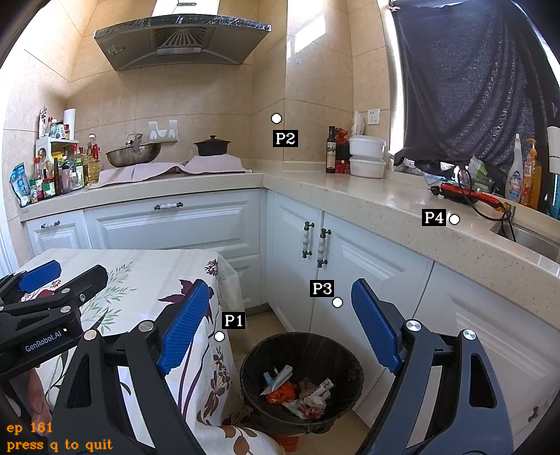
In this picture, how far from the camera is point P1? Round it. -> About 41 centimeters.
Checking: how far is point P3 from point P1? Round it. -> About 35 centimeters.
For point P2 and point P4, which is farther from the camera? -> Point P2.
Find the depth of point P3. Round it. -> About 59 centimeters.
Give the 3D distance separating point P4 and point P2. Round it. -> About 95 centimeters.
